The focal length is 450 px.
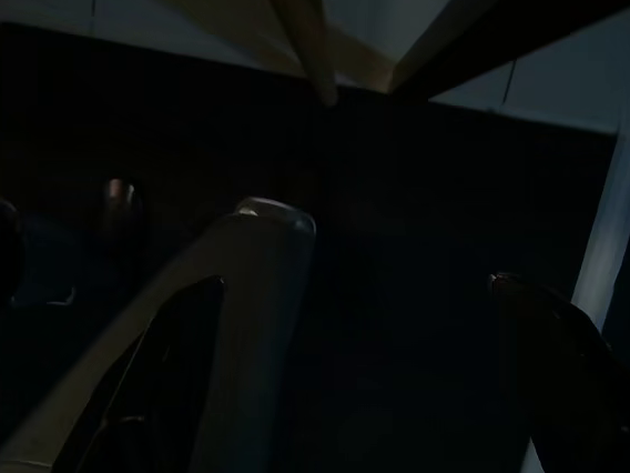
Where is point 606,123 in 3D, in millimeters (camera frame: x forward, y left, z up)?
(600, -396, 153)

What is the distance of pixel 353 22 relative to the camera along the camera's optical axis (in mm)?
559

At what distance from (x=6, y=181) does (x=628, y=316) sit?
2.921 ft

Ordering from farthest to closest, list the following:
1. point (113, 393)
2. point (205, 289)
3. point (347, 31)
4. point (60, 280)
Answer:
1. point (347, 31)
2. point (60, 280)
3. point (205, 289)
4. point (113, 393)

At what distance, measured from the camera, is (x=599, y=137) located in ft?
1.980

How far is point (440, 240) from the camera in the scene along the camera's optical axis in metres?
0.631

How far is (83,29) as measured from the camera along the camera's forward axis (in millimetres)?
580

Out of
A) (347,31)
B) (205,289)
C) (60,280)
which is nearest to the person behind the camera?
(205,289)

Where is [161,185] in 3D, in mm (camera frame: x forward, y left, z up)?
(607, 206, 68)

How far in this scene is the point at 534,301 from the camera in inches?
3.64

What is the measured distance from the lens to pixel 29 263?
0.394 metres

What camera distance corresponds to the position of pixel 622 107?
0.596 meters

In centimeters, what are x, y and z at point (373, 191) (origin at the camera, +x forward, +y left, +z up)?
(61.2, -7.9, 6.2)

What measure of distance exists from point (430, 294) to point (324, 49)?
1.240 ft

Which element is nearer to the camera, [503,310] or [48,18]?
[503,310]

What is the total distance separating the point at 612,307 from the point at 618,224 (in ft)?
0.392

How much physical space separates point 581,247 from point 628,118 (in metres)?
0.184

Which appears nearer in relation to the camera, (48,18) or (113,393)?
(113,393)

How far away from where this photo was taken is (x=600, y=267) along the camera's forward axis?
0.634 m

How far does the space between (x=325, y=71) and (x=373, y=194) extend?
19.4 centimetres

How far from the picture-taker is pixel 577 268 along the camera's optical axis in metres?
0.634

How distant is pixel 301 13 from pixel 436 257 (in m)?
0.409

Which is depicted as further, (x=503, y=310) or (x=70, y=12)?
(x=70, y=12)
